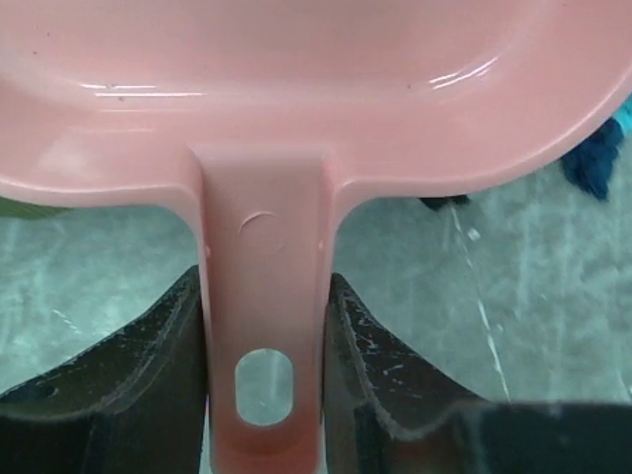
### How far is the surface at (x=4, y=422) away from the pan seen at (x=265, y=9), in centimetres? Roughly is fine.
11 centimetres

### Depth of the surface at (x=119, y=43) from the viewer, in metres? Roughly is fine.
0.13 metres

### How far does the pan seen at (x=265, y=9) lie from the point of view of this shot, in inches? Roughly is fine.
5 inches

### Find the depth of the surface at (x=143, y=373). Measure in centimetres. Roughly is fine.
8 centimetres

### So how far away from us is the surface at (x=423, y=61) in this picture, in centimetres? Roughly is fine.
13 centimetres

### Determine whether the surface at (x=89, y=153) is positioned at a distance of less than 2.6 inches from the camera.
no

